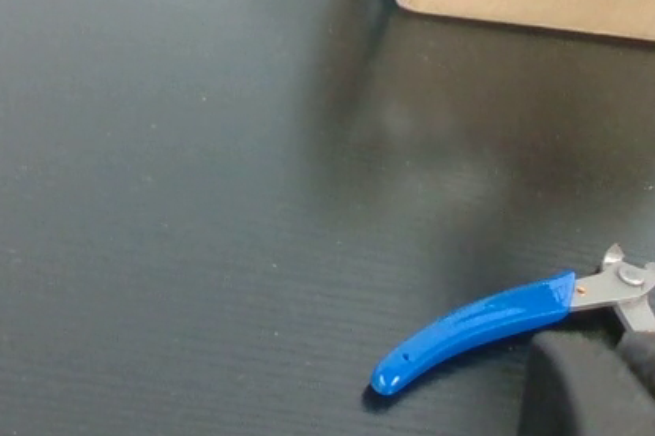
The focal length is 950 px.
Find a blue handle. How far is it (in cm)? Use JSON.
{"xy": [532, 307], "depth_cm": 28.0}
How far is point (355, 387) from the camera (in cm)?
26.7
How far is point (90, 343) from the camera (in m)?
0.261
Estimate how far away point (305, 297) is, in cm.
28.9
